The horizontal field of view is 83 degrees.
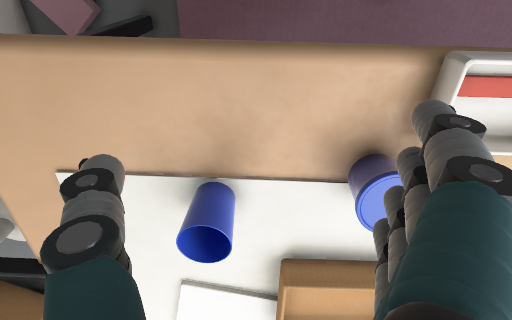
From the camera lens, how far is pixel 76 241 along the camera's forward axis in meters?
0.091

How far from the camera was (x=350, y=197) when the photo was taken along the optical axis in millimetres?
512

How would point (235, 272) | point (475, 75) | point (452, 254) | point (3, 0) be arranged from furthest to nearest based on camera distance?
point (3, 0) > point (235, 272) > point (475, 75) > point (452, 254)

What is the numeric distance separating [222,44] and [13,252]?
2.113 meters

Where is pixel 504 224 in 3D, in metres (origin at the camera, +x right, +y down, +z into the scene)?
(0.050, 0.013, 0.058)

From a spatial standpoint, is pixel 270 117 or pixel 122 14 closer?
pixel 270 117

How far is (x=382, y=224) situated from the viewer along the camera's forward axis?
156 mm

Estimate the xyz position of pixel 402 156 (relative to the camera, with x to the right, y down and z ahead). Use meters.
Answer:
(0.067, -0.002, 0.132)

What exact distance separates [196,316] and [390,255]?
719mm

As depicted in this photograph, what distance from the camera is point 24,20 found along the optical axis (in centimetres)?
103.3

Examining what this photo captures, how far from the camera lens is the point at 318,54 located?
1.290 feet

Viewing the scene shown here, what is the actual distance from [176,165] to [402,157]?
1.371ft

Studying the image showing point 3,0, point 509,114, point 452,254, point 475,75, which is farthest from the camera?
point 3,0

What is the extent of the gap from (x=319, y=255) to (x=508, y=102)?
407mm

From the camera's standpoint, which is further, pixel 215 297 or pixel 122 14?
pixel 122 14

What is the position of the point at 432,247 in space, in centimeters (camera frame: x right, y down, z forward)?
(3.3, 1.6, 5.4)

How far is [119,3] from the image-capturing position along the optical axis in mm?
1009

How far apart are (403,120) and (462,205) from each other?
1.383 ft

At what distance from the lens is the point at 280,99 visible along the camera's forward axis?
1.397ft

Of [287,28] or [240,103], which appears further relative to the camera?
[287,28]

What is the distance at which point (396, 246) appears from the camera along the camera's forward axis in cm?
11.6

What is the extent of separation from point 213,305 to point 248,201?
32.5 cm

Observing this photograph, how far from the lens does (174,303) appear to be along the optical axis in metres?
0.712
